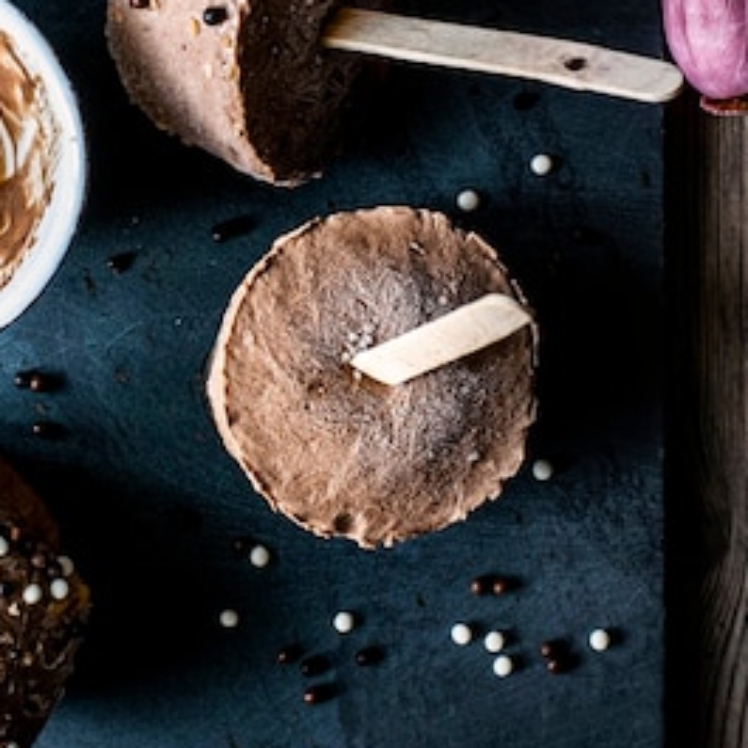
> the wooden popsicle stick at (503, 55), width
0.8 centimeters.
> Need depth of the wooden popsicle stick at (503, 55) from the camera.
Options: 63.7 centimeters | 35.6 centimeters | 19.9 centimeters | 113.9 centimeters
63.7 centimeters
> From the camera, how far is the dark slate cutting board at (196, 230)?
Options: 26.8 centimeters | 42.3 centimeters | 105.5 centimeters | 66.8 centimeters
66.8 centimeters
